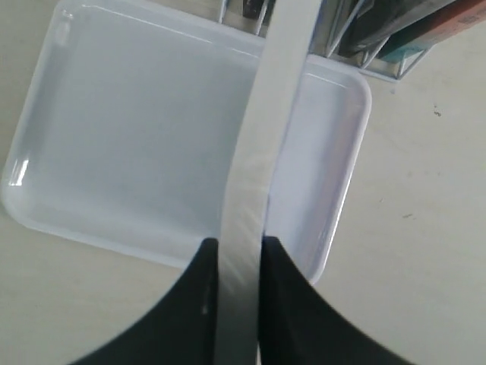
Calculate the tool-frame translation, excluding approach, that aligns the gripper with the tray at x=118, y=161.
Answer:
Left: 3.7 inches and down: 1.1 inches
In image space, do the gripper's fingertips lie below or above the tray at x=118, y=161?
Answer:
Below
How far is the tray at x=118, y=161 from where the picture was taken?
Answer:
11.5 inches
